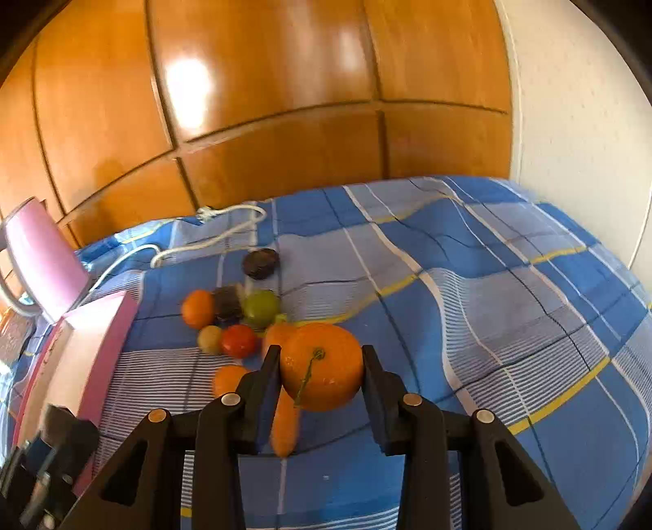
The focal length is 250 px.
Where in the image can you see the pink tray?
(98, 347)

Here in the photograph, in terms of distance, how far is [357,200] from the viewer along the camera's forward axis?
1.268ft

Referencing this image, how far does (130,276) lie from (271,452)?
335 millimetres

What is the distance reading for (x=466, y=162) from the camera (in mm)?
453

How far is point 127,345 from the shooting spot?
217 millimetres

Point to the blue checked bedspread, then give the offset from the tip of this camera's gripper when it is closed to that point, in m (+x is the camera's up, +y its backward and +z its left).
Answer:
(489, 294), offset (0.027, -0.069, -0.159)

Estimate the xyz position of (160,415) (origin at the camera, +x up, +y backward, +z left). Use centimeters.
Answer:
(-4.3, -6.2, 5.2)

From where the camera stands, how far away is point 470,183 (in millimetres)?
402

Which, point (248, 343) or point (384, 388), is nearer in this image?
point (384, 388)

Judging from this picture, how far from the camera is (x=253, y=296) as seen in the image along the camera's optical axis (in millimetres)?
211

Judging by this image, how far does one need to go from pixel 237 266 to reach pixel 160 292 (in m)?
0.111

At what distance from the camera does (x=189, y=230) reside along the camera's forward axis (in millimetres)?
411

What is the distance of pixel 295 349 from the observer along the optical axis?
0.101m

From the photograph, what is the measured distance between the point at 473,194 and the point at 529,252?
0.176 m

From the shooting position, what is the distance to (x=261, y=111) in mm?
355

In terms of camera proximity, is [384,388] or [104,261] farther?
[104,261]

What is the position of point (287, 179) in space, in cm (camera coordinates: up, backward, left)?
(19.7, -44.3, 6.2)

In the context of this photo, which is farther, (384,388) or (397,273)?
(397,273)

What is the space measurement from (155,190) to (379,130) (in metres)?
0.456
